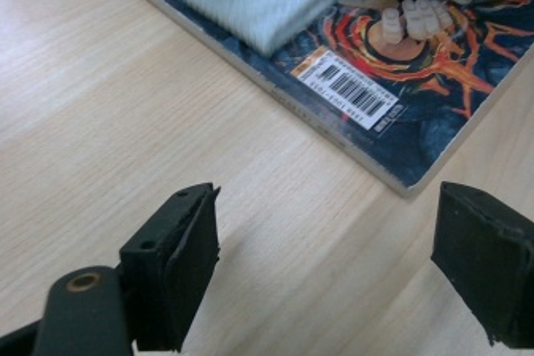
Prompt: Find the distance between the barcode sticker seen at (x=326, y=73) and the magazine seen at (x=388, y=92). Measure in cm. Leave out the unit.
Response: 2.5

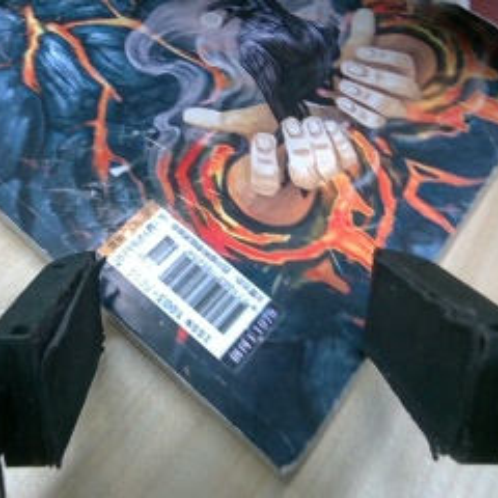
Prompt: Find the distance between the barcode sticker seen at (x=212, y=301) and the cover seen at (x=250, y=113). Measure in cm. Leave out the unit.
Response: 6.1

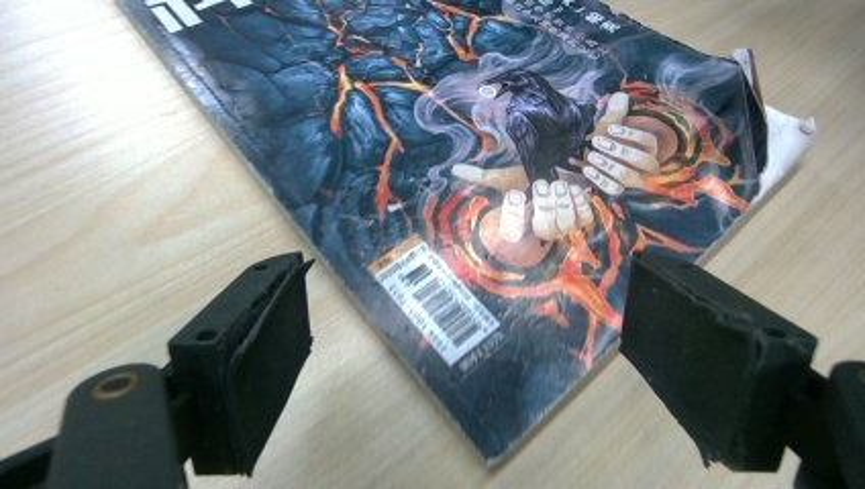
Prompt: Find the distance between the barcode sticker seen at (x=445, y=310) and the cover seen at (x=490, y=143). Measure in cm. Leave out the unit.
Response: 7.0

